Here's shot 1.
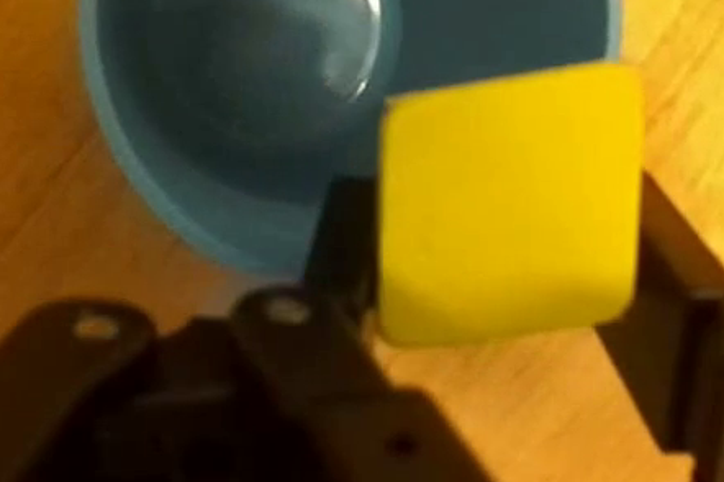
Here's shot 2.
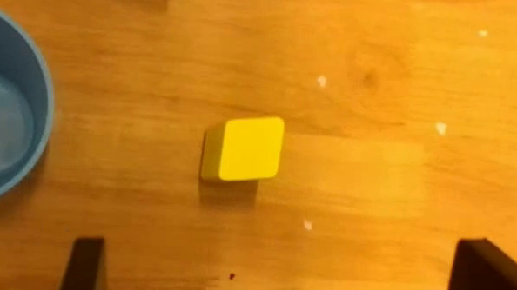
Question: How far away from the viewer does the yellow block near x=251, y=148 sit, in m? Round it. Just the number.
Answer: 0.30

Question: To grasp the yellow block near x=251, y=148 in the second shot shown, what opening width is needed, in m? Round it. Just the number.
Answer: 0.04

